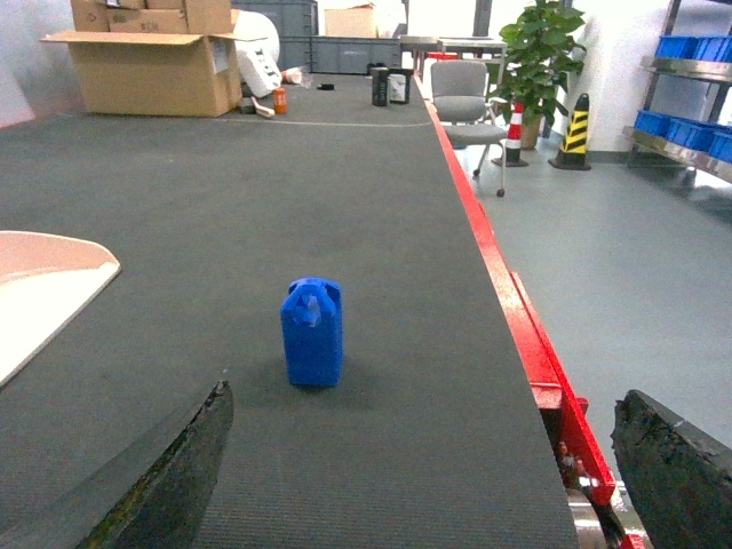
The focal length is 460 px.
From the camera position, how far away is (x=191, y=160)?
3.575 ft

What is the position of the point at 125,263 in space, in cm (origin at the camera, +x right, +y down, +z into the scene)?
(-33.7, -2.8, 62.3)

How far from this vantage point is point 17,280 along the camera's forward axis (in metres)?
0.556

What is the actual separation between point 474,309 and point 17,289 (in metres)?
0.538

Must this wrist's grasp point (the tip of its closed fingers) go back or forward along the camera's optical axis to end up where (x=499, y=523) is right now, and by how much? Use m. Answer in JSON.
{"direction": "forward", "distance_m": 0.203}

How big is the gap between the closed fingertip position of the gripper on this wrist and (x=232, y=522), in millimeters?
266

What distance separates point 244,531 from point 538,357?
0.311 m

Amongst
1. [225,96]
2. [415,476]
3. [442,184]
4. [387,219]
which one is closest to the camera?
[415,476]

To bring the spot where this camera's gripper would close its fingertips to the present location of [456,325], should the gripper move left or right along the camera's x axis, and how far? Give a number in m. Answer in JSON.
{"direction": "right", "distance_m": 0.084}

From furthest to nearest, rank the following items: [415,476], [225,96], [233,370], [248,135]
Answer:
[225,96]
[248,135]
[233,370]
[415,476]

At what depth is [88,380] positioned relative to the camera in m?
0.418

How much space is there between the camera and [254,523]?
0.304 m

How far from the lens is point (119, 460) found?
7.1 cm

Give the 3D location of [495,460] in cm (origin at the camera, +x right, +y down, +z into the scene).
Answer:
(9.4, 13.4, 34.7)

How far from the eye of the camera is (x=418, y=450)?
35.5 cm

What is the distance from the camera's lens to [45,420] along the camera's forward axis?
1.233 ft

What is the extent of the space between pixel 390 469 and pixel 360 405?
68mm

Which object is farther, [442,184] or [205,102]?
[205,102]

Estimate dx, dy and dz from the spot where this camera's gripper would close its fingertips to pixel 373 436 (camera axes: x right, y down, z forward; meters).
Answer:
(-0.008, 0.099, 0.265)

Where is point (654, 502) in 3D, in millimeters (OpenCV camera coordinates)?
(52, 40, 83)

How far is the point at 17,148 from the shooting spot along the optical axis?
1160 millimetres

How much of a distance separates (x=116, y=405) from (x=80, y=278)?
25.7 centimetres

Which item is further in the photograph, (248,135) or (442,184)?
(248,135)

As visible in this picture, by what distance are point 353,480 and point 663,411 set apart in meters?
0.279

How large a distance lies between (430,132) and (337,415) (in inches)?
47.03

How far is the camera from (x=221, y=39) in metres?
1.554

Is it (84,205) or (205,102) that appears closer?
(84,205)
